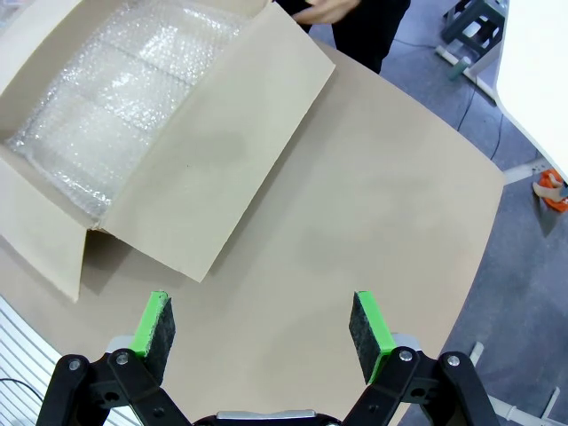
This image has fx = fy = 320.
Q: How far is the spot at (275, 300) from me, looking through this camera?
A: 15.3 in or so.
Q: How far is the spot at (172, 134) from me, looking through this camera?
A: 12.1 in or so.
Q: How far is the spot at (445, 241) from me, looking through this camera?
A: 17.1 in or so.
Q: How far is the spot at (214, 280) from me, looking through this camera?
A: 15.1 in or so.
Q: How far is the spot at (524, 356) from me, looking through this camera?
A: 53.1 in or so.
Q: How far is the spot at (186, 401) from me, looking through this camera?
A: 14.0 in or so.
